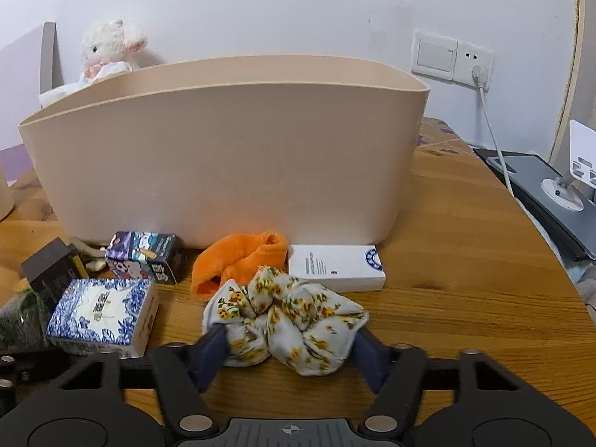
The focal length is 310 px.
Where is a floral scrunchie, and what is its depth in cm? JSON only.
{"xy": [307, 325], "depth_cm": 13.8}
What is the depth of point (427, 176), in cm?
32.5
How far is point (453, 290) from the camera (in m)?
0.20
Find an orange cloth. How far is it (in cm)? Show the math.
Location: (235, 257)
Edge pixels: (191, 277), (287, 241)
Size in pixels = √((287 - 191)² + (277 - 241)²) = 103 px
True size ≈ 6.0 cm
Distance = focal length · true size / size in pixels = 310 · 6.0 / 103 = 18.1 cm
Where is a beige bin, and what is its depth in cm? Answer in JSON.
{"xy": [300, 147], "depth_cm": 15.5}
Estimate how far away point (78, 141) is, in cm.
14.6
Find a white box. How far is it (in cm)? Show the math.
Location: (347, 268)
Edge pixels: (288, 268), (383, 269)
Size in pixels = √((383 - 288)² + (269 - 268)²) = 95 px
True size ≈ 5.9 cm
Distance = focal length · true size / size in pixels = 310 · 5.9 / 95 = 19.3 cm
